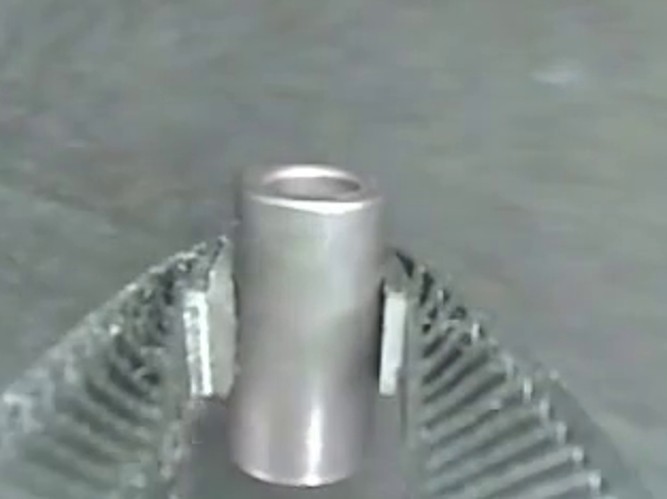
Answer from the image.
longest extent of the dark metal sleeve ... 41 mm
the dark metal sleeve width across ... 17 mm
